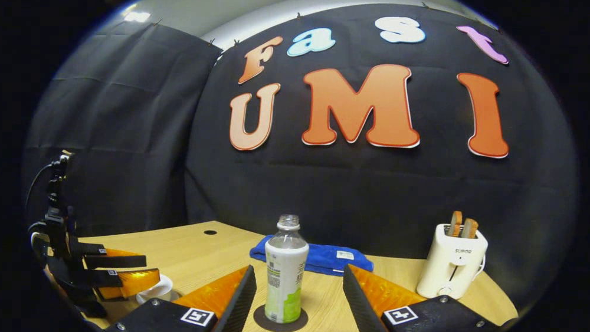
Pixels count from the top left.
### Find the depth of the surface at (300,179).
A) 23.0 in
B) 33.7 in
A) 23.0 in

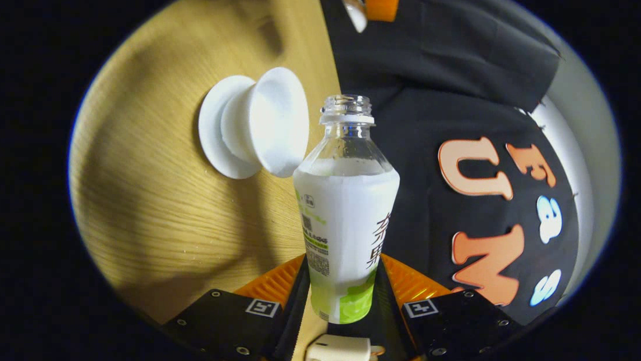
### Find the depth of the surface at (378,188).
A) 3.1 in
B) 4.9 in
A) 3.1 in

